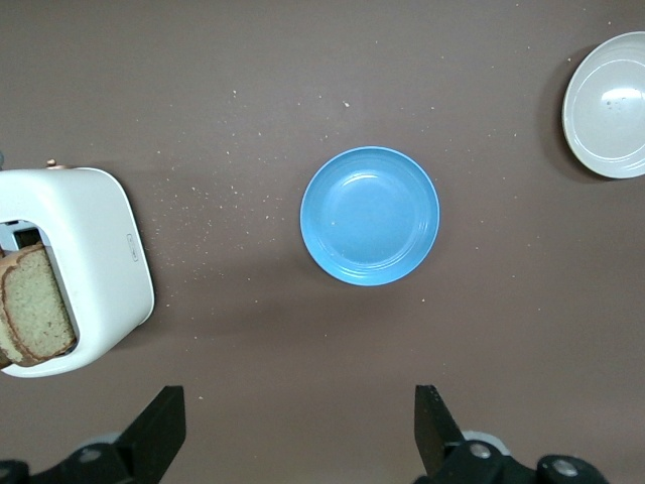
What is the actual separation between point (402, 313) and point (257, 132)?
0.344 metres

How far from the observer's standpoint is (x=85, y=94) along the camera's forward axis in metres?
0.518

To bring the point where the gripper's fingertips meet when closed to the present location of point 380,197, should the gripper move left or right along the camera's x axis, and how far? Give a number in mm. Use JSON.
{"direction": "right", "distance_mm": 88}

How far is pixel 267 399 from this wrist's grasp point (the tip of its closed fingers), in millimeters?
495

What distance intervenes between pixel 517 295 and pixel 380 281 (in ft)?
0.749

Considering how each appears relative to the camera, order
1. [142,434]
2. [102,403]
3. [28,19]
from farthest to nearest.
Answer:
[102,403] → [28,19] → [142,434]

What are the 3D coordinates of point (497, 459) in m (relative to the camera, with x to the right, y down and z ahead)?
(0.044, 0.055, 0.100)

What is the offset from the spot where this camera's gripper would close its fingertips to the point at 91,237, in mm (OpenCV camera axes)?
(-248, -72, 262)

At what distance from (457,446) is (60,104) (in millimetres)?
618

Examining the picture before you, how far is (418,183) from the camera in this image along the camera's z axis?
55.5 cm

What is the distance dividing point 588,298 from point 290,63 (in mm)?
583

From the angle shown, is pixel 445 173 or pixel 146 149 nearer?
pixel 146 149

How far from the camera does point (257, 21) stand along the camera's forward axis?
20.34 inches

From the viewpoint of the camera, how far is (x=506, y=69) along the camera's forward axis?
54.9 centimetres

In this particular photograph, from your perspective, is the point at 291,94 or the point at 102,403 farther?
the point at 102,403

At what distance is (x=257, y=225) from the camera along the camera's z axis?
56.6 cm

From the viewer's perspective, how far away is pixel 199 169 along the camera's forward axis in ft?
1.792

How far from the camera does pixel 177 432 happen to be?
0.468 feet

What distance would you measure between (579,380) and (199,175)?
2.272 feet

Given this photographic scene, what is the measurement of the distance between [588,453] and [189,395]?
68.4 cm

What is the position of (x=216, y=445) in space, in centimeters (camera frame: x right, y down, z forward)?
(-17.8, 32.2, 62.6)

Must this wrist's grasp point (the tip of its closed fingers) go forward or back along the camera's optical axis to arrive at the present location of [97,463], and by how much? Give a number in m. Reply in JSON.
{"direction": "back", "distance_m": 0.065}

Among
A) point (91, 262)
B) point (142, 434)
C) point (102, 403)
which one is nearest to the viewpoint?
point (142, 434)

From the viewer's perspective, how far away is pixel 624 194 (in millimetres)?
594

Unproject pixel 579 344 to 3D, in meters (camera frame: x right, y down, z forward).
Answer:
(0.417, 0.162, 0.635)

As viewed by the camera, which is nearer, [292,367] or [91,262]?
[91,262]

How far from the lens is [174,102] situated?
52.8 centimetres
